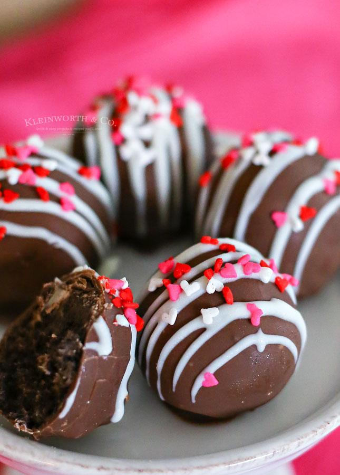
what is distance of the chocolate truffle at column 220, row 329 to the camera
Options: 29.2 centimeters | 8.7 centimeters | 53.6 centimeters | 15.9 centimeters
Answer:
15.9 centimeters
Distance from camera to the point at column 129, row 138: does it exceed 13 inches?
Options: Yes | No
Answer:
No
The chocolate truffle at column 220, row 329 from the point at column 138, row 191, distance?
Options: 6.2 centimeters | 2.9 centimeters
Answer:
6.2 centimeters
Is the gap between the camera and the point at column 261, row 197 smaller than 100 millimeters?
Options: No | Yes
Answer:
No
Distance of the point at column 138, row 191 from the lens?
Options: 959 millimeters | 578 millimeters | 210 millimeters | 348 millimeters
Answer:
210 millimeters
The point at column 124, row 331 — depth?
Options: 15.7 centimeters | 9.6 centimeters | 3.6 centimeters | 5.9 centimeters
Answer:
15.7 centimeters
